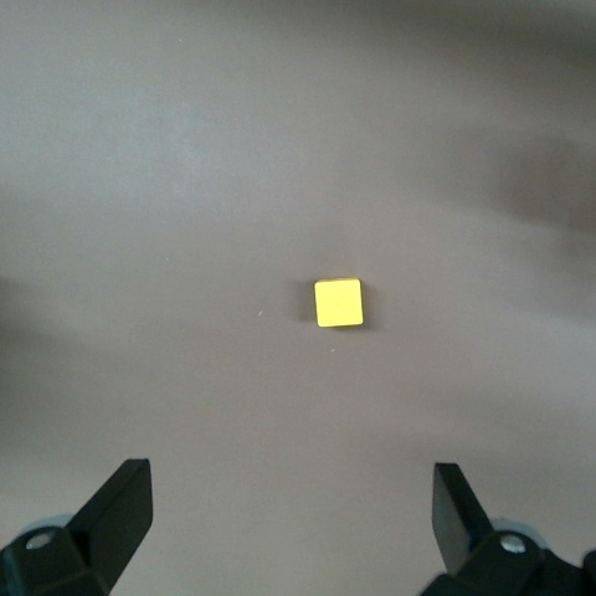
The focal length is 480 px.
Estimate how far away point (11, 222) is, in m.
0.584
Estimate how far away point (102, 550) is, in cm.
11.8
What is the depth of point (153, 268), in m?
0.581
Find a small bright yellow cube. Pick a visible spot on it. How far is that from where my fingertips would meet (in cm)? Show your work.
Where the fingertips would meet: pixel (296, 474), depth ≈ 16.4 cm
Small bright yellow cube: pixel (338, 297), depth ≈ 52.7 cm
Forward = object depth − fingertip depth = 52.7 − 16.4 = 36.3 cm
Right of the fingertips ≈ 2.2 cm
Down from the fingertips ≈ -6.3 cm
Total distance = √(forward² + right² + down²) = √(36.3² + 2.2² + (-6.3)²) = 36.9 cm
